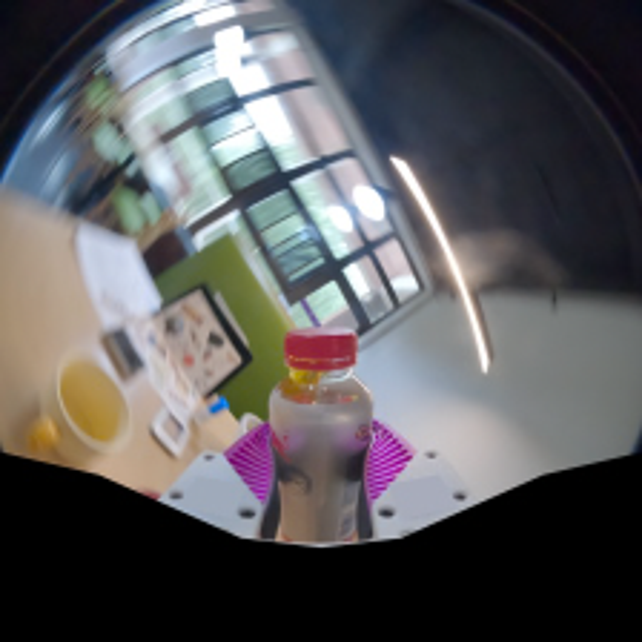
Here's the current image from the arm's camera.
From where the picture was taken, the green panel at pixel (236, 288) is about 106.5 cm away.
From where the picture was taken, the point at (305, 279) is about 294.7 cm away.
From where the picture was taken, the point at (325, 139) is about 256.9 cm away.
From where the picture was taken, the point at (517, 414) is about 99.4 cm away.
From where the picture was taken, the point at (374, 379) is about 229.9 cm away.
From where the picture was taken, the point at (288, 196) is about 267.5 cm away.
